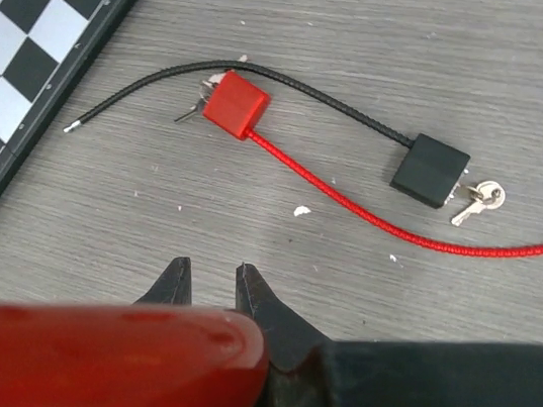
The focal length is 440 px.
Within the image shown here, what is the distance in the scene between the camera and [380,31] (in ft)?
0.919

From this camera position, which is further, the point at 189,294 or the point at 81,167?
the point at 81,167

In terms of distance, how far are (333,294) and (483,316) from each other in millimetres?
86

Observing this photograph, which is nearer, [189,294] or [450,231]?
[189,294]

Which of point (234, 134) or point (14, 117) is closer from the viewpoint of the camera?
point (234, 134)

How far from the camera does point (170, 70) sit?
297 millimetres

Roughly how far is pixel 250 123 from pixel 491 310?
0.181 meters

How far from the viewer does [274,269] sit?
28.6 cm

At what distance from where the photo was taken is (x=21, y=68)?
0.298 meters

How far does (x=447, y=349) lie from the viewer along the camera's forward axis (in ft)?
0.116

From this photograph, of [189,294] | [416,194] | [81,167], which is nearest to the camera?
[189,294]

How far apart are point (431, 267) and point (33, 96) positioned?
0.289 meters

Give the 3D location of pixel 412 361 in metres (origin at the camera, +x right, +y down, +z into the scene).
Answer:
(0.011, 0.012, 0.034)

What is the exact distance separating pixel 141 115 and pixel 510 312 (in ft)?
0.866

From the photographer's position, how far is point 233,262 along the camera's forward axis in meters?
0.291

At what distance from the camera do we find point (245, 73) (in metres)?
0.293

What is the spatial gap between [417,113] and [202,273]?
16.9 centimetres

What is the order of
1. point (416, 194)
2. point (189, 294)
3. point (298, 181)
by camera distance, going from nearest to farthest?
point (189, 294) < point (416, 194) < point (298, 181)

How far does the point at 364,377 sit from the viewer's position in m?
0.033

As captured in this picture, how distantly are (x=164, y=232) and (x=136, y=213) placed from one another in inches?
1.00

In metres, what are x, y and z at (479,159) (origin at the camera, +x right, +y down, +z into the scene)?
(0.120, -0.026, 0.269)

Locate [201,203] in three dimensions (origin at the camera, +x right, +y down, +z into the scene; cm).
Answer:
(-4.8, 0.0, 29.5)

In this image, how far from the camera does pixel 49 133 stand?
1.033ft
